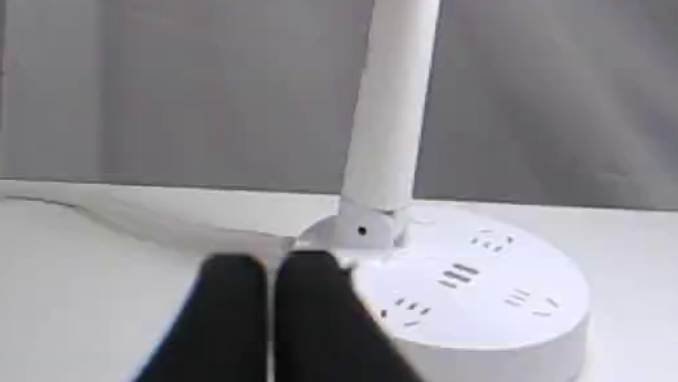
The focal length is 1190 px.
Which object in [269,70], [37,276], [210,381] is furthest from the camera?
[269,70]

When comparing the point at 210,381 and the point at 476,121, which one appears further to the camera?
the point at 476,121

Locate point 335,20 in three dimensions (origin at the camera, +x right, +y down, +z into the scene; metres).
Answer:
(-0.004, -0.208, 1.451)

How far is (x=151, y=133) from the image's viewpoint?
1.46m

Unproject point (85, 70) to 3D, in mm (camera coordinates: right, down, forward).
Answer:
(-303, -145, 1419)

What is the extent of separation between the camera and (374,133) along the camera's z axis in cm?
57.9

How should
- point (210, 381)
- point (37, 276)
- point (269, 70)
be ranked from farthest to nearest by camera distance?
1. point (269, 70)
2. point (37, 276)
3. point (210, 381)

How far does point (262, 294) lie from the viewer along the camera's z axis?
106mm

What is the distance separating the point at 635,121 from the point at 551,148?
122 mm

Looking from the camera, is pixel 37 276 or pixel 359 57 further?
pixel 359 57

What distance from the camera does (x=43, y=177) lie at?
1.46m

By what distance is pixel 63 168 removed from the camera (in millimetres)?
1459

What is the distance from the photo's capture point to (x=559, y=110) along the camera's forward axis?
1.56 meters

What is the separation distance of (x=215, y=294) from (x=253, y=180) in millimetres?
1396

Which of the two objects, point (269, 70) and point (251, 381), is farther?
point (269, 70)

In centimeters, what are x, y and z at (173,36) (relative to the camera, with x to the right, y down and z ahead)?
(-19.8, -18.6, 142.3)

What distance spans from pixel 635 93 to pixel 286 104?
1.520 feet

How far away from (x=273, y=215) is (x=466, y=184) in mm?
893

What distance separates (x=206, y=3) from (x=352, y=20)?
18.0 centimetres

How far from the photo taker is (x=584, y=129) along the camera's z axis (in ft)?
5.16

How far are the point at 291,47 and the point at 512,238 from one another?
854 mm

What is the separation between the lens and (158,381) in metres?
0.09

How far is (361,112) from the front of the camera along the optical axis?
582 millimetres
